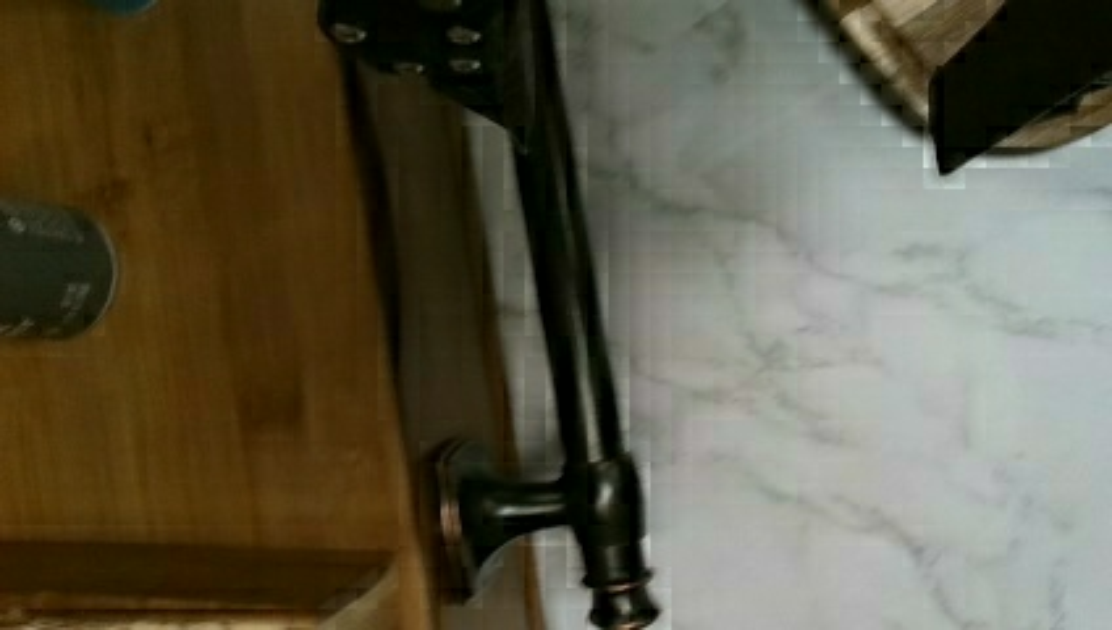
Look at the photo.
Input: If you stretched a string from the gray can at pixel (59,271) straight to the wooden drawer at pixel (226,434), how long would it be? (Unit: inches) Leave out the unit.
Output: 2.5
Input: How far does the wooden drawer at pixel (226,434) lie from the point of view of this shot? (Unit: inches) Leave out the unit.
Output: 9.5
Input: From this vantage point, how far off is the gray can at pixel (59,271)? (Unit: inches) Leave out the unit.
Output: 9.0
